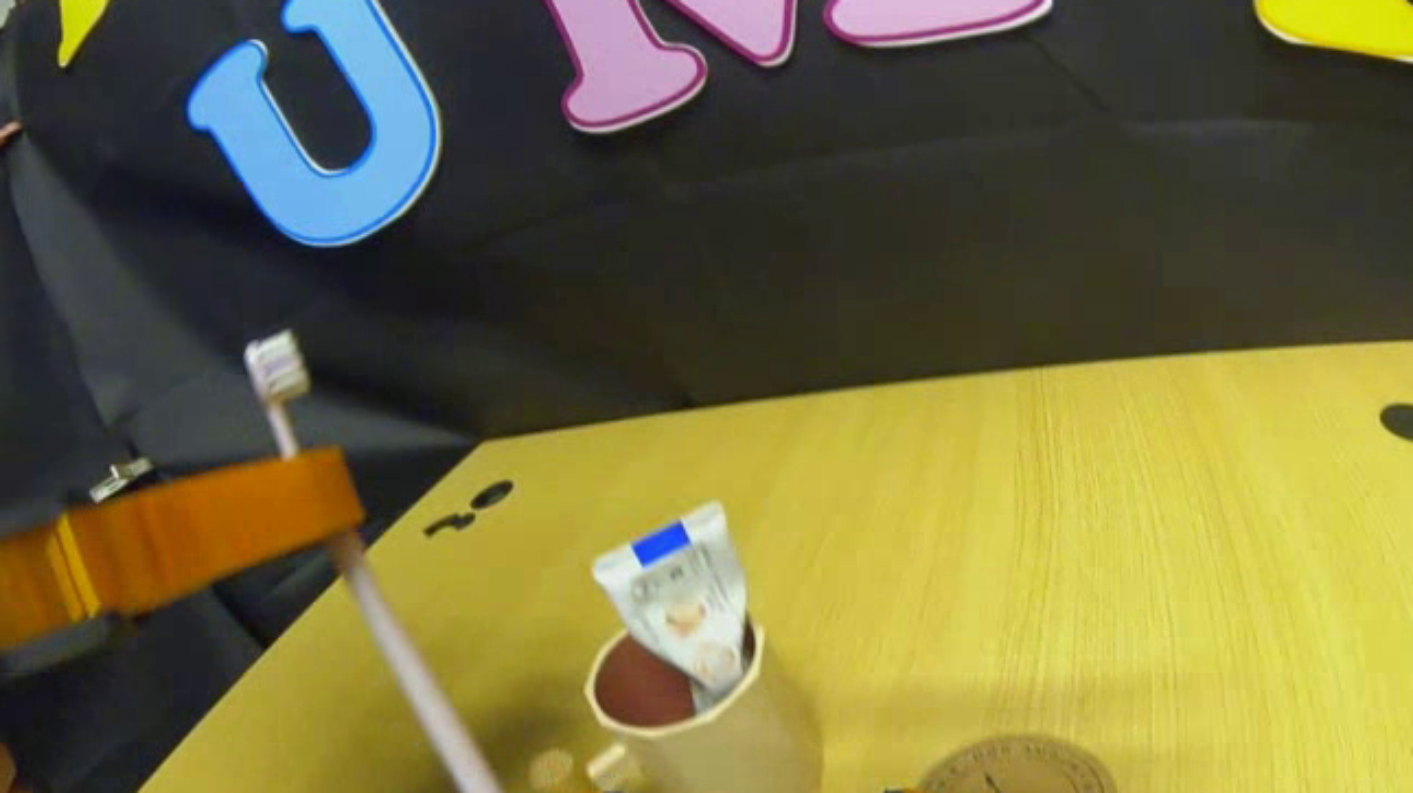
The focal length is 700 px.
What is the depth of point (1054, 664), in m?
0.323
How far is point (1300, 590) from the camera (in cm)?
28.3
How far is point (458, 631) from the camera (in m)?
0.553
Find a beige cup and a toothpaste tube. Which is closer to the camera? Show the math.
Beige cup: at (728, 761), depth ≈ 26.4 cm
Toothpaste tube: at (671, 575), depth ≈ 23.9 cm
Comparison: 23.9 < 26.4
Closer: toothpaste tube
